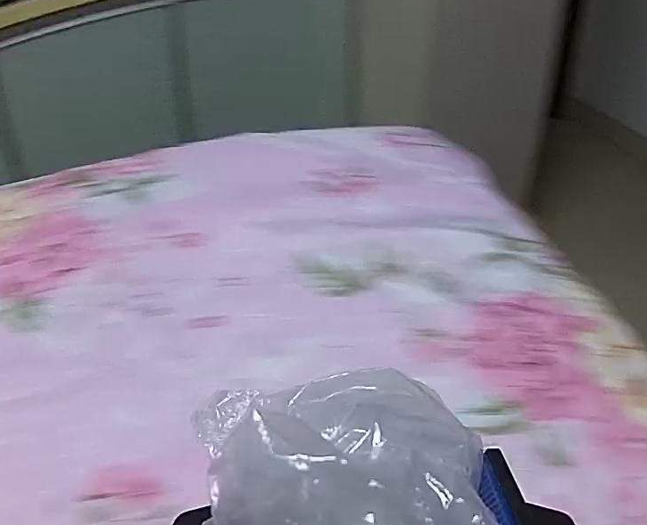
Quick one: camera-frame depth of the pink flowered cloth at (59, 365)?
~9.9 in.
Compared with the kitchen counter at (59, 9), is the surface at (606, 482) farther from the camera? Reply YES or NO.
NO.
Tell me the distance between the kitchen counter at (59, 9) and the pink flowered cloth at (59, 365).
~34.1 in.
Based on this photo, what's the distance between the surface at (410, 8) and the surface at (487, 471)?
~38.6 in.
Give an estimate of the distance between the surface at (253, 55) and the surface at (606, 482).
~41.4 in.
